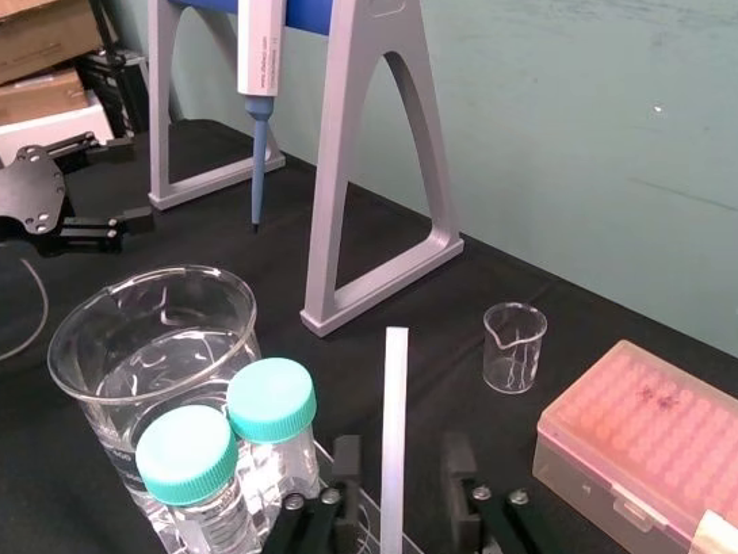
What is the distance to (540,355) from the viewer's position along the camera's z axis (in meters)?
0.381

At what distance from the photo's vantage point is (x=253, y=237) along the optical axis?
52.7cm

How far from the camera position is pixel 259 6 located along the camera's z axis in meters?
0.343

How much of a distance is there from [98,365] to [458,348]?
0.780 feet

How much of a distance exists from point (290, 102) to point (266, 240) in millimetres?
656

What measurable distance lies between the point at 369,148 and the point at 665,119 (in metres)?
0.508

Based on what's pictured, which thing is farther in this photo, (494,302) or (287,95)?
(287,95)

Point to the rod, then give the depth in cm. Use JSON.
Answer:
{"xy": [396, 436], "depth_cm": 16.8}

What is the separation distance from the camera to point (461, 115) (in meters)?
0.786

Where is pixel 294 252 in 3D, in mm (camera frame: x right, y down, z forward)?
(-70, -23, 503)

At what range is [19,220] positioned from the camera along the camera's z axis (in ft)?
1.126

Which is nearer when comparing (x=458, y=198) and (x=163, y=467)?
(x=163, y=467)

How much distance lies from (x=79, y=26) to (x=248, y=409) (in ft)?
5.669

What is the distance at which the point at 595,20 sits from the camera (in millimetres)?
582

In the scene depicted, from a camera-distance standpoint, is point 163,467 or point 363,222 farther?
point 363,222

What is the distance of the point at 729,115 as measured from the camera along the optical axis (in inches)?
20.84

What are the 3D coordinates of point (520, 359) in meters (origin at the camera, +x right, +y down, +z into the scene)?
(0.095, 0.052, 0.335)

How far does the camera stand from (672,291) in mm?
667
